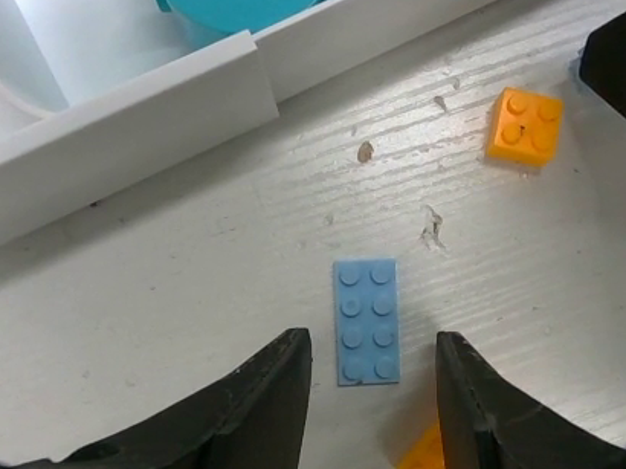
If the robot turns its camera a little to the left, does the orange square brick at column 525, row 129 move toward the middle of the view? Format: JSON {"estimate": "no"}
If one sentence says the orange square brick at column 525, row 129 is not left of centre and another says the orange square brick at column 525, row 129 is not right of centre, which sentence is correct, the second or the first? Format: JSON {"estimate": "the first"}
